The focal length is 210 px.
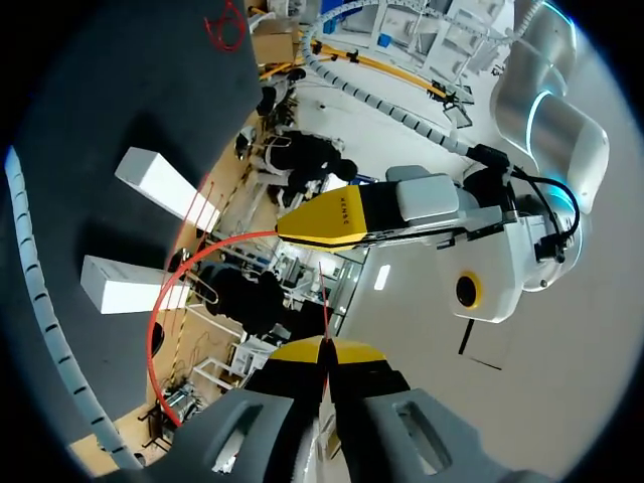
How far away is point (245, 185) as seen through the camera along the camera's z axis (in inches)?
90.64

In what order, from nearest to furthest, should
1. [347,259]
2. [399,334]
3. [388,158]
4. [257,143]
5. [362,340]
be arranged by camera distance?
[257,143], [399,334], [388,158], [362,340], [347,259]

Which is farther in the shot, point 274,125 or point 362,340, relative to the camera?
point 362,340

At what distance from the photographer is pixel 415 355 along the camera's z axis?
7.221 ft

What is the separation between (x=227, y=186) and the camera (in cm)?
195.0

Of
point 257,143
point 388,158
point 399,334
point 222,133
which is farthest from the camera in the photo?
point 388,158

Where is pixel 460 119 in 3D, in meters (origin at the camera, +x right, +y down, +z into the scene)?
(1.013, -0.969, 1.168)

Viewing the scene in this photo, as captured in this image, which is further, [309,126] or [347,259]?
[347,259]

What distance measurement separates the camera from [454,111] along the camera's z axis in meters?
1.146

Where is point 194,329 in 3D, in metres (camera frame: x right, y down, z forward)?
(-1.639, 1.029, 2.102)

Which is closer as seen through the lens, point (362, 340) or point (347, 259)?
point (362, 340)

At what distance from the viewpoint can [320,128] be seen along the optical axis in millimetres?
2892

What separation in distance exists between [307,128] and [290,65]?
153.2cm

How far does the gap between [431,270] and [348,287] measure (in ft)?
11.715

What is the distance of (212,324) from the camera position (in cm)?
265.6

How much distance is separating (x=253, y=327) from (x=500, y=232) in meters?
1.655

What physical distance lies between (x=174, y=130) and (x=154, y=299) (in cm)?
36.5

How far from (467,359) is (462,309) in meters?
1.903

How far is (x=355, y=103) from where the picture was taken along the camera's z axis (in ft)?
7.229

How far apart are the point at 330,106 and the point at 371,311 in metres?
4.000

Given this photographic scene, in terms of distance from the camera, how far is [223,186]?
1.884 metres

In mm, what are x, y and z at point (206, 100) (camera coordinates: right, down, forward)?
(-295, -357, 364)

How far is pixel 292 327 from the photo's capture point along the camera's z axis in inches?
63.45
